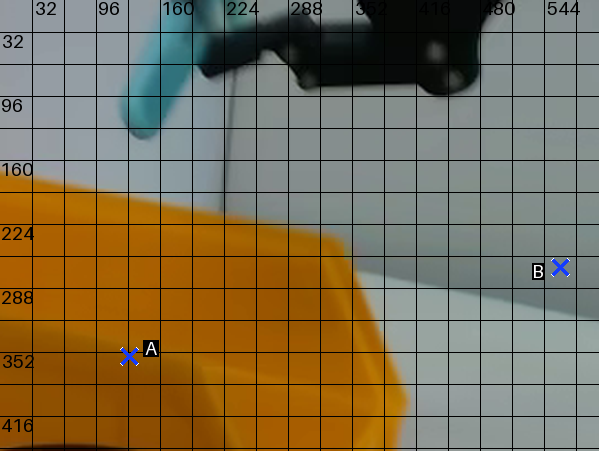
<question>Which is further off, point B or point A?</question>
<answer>Point B.</answer>
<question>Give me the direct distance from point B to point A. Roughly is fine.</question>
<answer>Roughly 52 centimeters.</answer>
